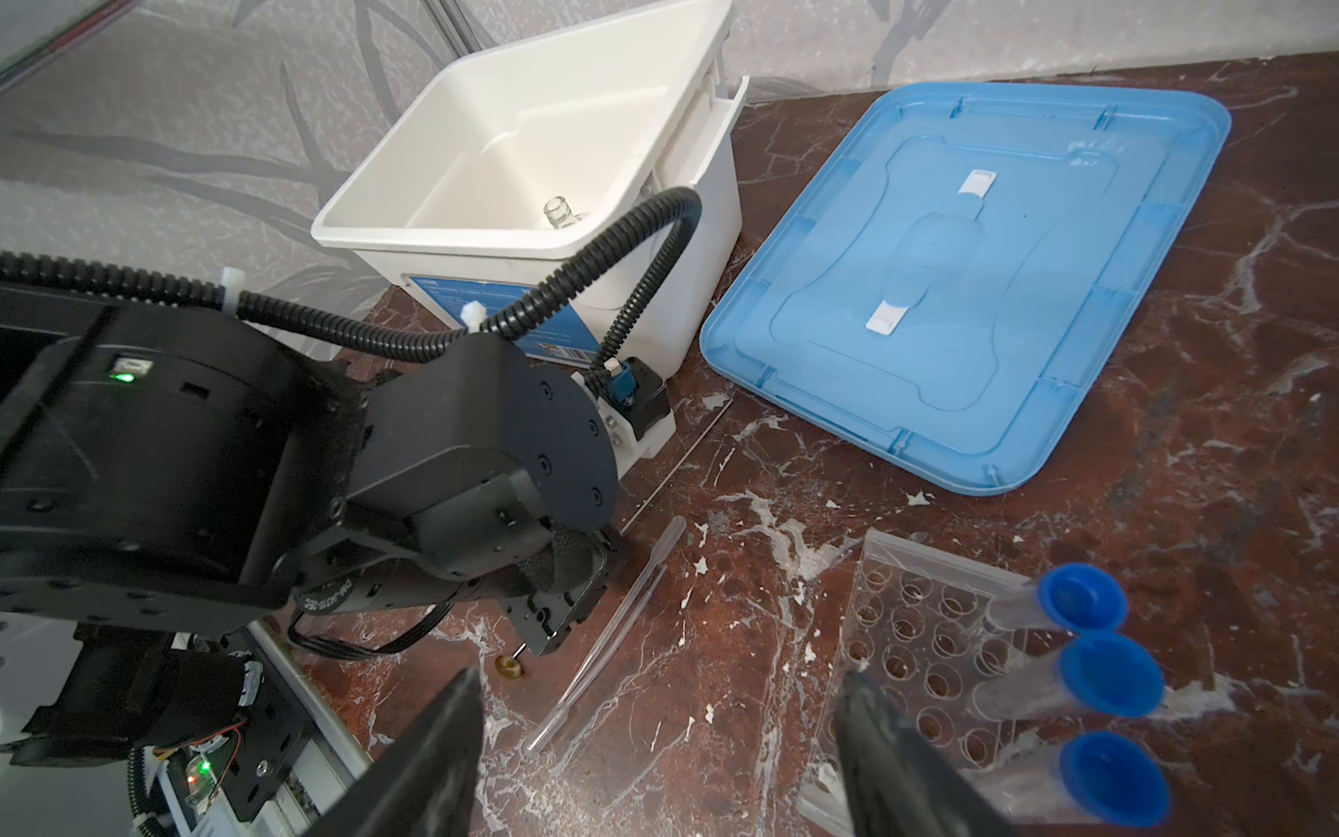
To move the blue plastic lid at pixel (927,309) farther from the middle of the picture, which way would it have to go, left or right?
Right.
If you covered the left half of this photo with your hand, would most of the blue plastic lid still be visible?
Yes.
